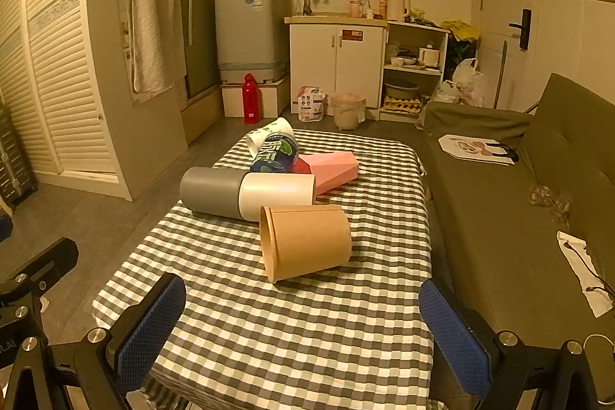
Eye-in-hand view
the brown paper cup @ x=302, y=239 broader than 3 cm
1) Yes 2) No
1)
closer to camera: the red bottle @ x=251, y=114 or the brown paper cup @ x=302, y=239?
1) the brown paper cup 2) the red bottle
1)
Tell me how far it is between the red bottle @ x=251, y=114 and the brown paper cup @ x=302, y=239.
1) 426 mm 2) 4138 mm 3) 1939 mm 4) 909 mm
3)
